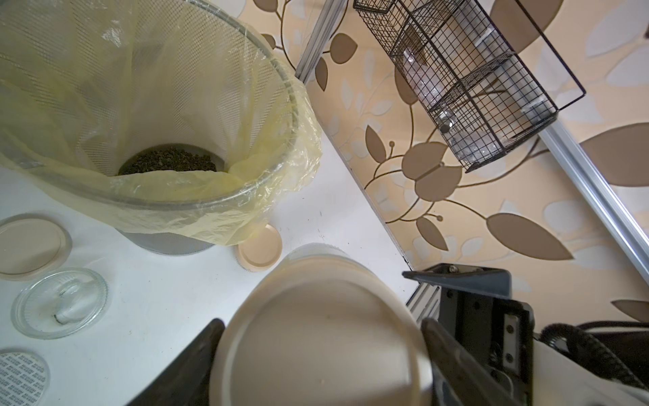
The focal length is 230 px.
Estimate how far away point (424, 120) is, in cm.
55.0
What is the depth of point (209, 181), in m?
0.211
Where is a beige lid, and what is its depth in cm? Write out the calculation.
Location: (350, 340)
Edge pixels: (225, 331), (419, 331)
Span in pixels = 419 - 225 = 194 px
Real span ≈ 6.7 cm
Depth = focal length × real span / span in pixels = 230 × 6.7 / 194 = 7.9 cm
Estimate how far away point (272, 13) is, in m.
0.522
